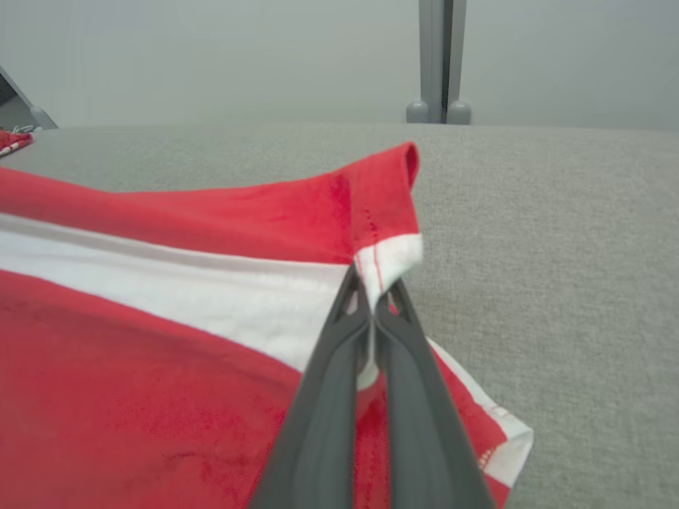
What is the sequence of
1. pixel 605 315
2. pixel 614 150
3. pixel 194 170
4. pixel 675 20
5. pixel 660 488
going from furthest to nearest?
pixel 675 20 → pixel 194 170 → pixel 614 150 → pixel 605 315 → pixel 660 488

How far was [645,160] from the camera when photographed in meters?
0.23

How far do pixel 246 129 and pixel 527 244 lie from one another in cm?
29.9

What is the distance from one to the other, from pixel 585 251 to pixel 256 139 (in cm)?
29.6

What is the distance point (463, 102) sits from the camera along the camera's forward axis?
0.54m

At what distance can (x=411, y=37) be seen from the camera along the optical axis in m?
0.50

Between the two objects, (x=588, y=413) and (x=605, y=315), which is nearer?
(x=588, y=413)

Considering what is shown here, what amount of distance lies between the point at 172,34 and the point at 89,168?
0.41 meters

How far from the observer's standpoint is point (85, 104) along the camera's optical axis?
84.2cm

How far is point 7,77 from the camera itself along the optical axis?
2.796ft

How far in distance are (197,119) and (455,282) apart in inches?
29.50

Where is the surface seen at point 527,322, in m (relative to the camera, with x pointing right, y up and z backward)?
(0.093, -0.034, -0.164)

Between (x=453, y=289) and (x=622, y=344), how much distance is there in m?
0.08

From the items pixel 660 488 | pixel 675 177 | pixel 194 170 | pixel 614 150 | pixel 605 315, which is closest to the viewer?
pixel 660 488

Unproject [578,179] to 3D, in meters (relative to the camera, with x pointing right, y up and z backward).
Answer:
(0.169, 0.054, -0.227)

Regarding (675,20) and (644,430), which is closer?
(644,430)

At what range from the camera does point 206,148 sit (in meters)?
0.35

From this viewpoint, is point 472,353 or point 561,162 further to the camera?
point 561,162

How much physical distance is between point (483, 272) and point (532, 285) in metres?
0.03

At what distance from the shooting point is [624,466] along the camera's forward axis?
0.12m

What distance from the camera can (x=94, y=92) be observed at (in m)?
0.80

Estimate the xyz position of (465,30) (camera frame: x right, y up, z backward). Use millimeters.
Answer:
(179, 322, -469)

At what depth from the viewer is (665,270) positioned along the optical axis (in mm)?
166
